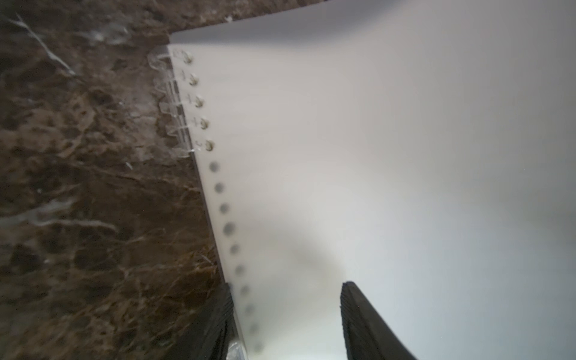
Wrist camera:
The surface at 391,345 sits 0.062 m from the camera.
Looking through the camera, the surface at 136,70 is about 0.092 m away.
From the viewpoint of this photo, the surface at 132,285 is 0.087 m away.
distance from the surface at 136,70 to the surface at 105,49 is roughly 0.013 m
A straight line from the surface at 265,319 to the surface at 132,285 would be 0.063 m long.
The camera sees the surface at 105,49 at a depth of 0.088 m.
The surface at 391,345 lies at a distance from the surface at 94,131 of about 0.133 m.
